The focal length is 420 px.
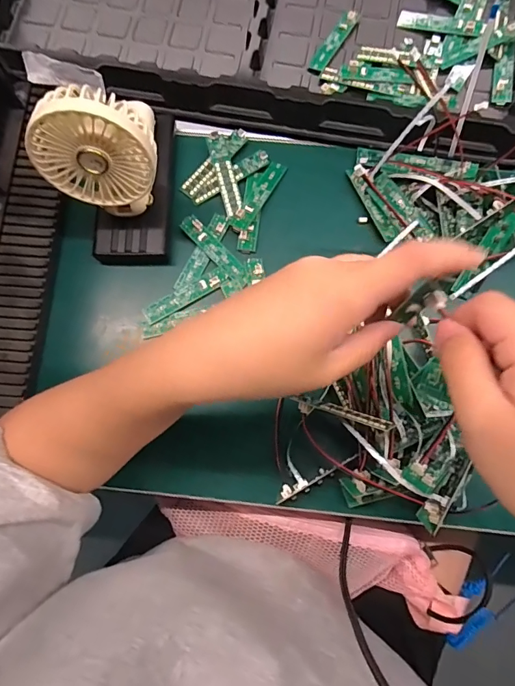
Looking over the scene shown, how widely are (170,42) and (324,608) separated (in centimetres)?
55.4

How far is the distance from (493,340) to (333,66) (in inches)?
14.67

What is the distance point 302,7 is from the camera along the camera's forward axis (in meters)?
0.445

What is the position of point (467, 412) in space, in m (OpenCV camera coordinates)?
(0.088, 0.029, 0.175)

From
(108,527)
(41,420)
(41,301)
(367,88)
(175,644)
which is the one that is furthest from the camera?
(108,527)

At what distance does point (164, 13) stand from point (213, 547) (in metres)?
0.541

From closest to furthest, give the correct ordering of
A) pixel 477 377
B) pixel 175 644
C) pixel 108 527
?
1. pixel 477 377
2. pixel 175 644
3. pixel 108 527

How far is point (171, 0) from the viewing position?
0.448 meters

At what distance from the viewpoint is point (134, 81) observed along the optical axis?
415 mm

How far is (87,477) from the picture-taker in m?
0.284

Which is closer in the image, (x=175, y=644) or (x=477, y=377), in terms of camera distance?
(x=477, y=377)

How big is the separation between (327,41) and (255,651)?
53.2 cm

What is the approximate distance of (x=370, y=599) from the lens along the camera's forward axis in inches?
17.18

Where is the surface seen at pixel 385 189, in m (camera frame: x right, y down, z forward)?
(0.119, -0.144, 0.389)

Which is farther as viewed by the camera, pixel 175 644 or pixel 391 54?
pixel 391 54

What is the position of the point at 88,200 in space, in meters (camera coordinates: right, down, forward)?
(-0.139, -0.117, 0.343)

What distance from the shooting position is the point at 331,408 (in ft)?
1.050

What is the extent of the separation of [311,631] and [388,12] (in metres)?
0.589

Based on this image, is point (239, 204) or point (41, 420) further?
point (239, 204)

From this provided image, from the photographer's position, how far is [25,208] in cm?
39.6

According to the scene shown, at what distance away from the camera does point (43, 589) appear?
25.1cm

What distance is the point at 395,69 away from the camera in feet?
1.354

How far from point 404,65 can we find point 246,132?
170 mm
